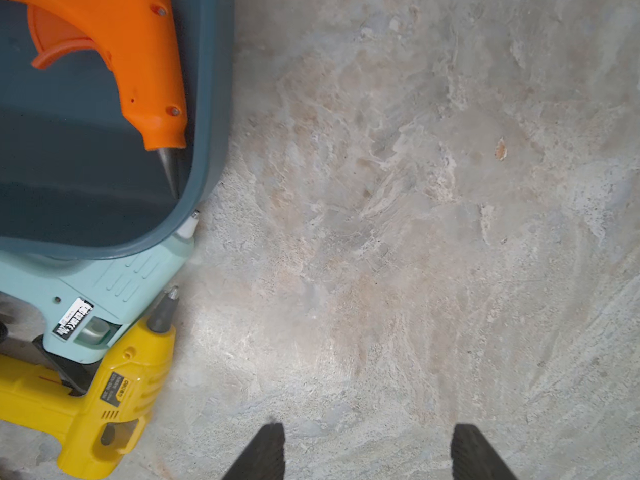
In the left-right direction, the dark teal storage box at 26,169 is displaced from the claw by 19.9 centimetres left.
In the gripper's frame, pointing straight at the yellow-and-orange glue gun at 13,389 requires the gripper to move down.
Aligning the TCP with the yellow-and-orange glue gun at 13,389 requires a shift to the left.
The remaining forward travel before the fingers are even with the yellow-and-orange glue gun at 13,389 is 8.6 centimetres.
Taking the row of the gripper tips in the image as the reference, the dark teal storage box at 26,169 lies above it.
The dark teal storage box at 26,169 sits 19.7 centimetres from the camera.
